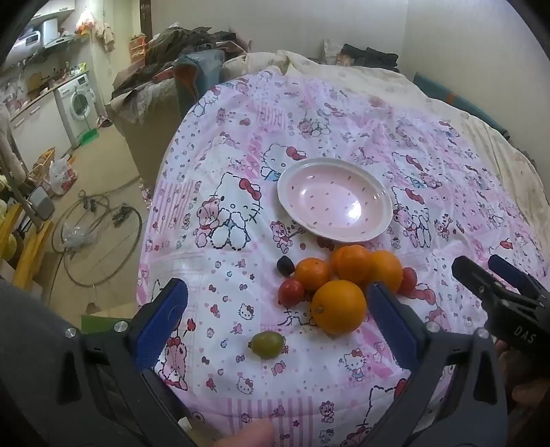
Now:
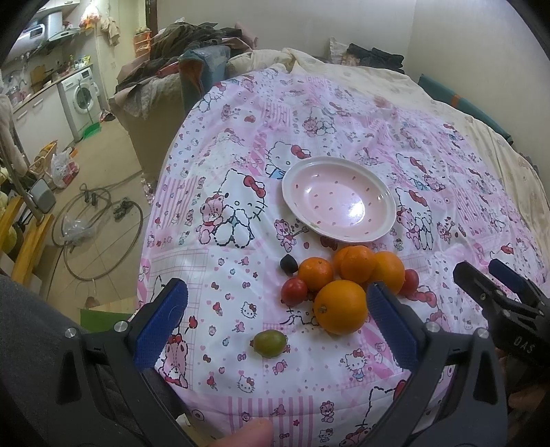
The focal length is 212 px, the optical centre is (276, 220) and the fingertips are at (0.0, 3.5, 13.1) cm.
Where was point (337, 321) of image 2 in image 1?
[335, 321]
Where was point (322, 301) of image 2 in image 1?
[319, 301]
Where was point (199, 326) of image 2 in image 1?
[197, 329]
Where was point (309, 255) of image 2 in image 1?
[306, 256]
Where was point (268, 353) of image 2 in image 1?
[266, 355]
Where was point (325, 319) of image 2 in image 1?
[322, 320]
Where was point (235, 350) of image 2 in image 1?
[234, 352]
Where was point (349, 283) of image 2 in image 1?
[346, 282]
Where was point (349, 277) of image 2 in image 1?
[346, 277]
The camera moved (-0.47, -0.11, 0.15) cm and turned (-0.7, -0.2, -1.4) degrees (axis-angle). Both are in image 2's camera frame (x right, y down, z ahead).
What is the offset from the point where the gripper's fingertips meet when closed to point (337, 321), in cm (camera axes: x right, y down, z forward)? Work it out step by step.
Same point in image 1: (335, 321)
Lens distortion: too large to triangulate
Estimated depth ≈ 19.6 cm
Right of the camera ≈ 6.4 cm
Down from the camera ≈ 10.5 cm
From the fingertips = (right, down, depth) − fingertips = (6.4, 10.5, 19.6) − (0.0, 3.5, 13.1) = (6.4, 7.0, 6.5) cm
Between the fingers? no
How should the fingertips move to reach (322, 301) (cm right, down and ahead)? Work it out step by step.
Same point in image 1: (319, 301)
Lens distortion: small
Corrected for the turn = (319, 301) rotated by (0.7, 0.2, 1.4) degrees = (318, 299)
Parallax in x = 318 − 322 = -4 px, too small to triangulate
Estimated depth ≈ 21.3 cm
Right of the camera ≈ 5.0 cm
Down from the camera ≈ 8.7 cm
From the fingertips = (right, down, depth) − fingertips = (5.0, 8.7, 21.3) − (0.0, 3.5, 13.1) = (5.0, 5.2, 8.2) cm
Between the fingers? no
